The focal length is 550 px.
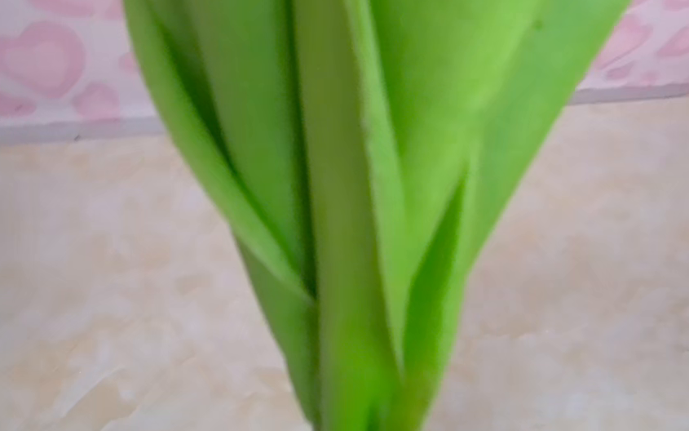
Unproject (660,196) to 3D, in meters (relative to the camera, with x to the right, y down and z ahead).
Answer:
(0.333, -0.021, 0.585)

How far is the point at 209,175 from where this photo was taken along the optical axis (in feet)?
0.223

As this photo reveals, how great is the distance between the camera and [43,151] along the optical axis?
0.456 meters

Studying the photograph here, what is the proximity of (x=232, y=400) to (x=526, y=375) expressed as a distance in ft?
0.744

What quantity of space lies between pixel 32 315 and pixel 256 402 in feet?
0.550

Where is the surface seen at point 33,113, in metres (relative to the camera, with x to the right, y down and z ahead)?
(-0.280, -0.086, 0.480)

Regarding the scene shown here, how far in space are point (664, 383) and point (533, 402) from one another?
0.122 metres

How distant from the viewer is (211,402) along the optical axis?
0.381 meters

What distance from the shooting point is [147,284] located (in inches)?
16.34

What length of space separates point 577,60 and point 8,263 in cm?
43.6

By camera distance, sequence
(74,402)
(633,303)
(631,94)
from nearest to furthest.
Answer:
(74,402)
(633,303)
(631,94)

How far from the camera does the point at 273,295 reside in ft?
0.252

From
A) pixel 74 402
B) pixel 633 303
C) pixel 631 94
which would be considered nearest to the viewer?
pixel 74 402

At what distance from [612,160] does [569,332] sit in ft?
0.732

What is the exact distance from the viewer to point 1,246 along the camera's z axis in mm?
406

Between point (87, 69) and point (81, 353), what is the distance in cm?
22.4

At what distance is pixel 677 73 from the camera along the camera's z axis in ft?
2.367

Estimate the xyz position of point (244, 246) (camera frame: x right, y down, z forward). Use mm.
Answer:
(-14, 4, 76)

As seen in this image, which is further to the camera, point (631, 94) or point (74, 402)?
point (631, 94)

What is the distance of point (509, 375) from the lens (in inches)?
17.27

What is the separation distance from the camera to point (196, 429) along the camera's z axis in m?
0.370
